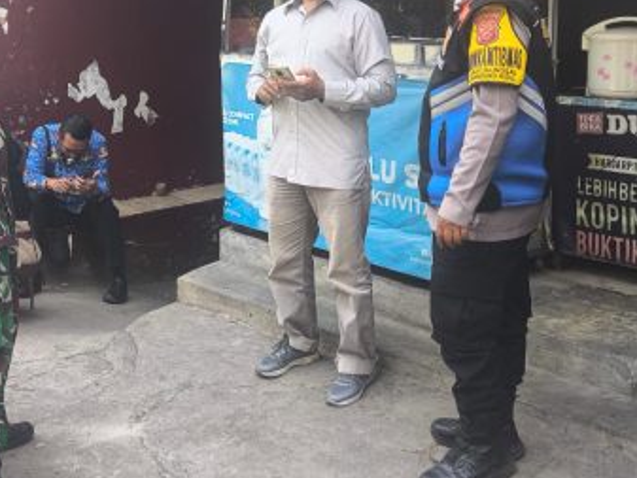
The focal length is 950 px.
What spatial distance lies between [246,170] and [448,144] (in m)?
2.35

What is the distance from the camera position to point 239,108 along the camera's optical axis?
507cm

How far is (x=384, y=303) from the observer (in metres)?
4.47

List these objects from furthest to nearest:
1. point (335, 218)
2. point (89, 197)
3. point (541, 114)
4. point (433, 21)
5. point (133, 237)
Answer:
point (133, 237)
point (89, 197)
point (433, 21)
point (335, 218)
point (541, 114)

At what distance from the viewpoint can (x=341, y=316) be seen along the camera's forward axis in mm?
3833

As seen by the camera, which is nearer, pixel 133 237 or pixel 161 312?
pixel 161 312

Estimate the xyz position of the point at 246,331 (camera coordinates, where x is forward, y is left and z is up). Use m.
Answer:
(4.63, 0.35, -0.45)

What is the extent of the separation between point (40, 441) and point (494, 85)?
2213 mm

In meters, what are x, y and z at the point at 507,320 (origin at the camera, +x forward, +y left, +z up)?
(3.04, -0.60, -0.26)

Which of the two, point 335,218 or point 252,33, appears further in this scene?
point 252,33

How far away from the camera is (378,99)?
11.8ft

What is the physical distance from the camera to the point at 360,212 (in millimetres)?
3723

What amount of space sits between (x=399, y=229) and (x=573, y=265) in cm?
90

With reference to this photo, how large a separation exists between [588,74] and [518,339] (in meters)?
1.75

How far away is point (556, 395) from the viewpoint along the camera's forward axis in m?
3.71

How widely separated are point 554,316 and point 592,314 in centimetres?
16

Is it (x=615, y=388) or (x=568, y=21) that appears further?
(x=568, y=21)

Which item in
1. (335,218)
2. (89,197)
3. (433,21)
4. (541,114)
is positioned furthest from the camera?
(89,197)

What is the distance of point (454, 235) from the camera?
285 cm

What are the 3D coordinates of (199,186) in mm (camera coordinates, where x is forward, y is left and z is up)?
(7426, 936, 417)

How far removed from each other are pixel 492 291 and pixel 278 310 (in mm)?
1336

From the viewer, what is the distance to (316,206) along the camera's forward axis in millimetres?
3797

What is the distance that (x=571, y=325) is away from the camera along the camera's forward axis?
397 cm
